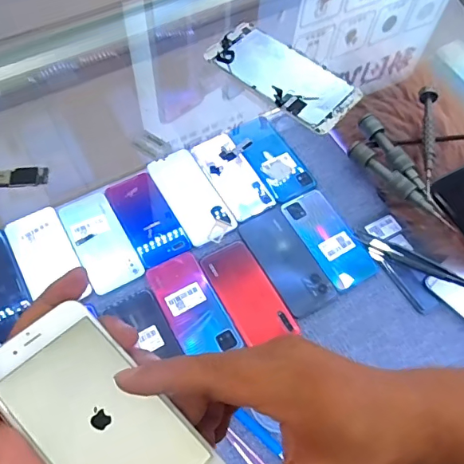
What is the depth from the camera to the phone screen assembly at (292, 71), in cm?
45.9
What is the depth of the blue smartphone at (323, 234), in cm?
68.5
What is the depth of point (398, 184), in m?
0.388
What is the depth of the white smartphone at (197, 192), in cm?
70.4
